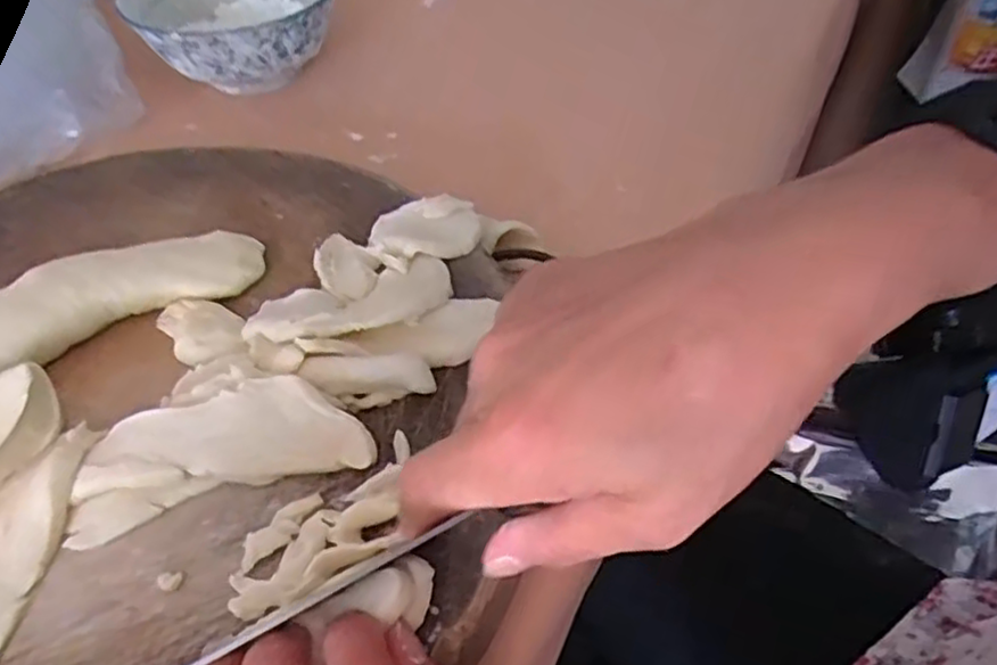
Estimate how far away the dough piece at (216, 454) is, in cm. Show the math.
Opposite edges: (66, 534), (375, 442)
Actual size ~ 11.8 cm
Apparent size = sqrt((375 - 66)**2 + (534 - 442)**2) = 322 px
Focal length ~ 760 px
Distance from the camera = focal length * actual size / apparent size = 760 * 11.8 / 322 = 27.9 cm
